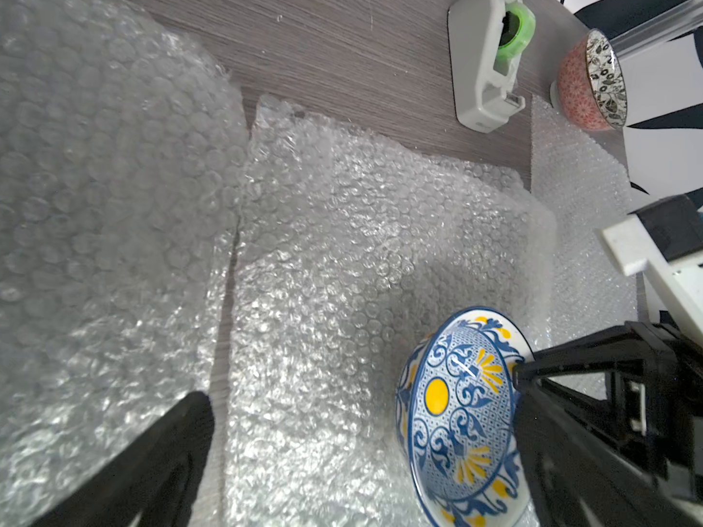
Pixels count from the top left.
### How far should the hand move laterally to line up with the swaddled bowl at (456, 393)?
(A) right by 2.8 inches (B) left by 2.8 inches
A

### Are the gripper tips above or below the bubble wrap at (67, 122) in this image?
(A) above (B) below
B

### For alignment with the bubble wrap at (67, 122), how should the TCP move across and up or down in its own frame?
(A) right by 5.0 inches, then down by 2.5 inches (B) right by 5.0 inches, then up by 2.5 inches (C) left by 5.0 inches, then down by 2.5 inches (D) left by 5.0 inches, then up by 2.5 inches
D

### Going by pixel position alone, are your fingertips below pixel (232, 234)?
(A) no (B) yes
B

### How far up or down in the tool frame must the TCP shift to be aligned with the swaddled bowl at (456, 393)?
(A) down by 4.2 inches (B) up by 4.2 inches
A

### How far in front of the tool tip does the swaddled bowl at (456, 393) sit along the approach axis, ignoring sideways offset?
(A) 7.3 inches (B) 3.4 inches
B

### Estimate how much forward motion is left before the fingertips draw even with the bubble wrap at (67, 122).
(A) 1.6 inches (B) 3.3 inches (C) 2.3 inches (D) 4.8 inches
B

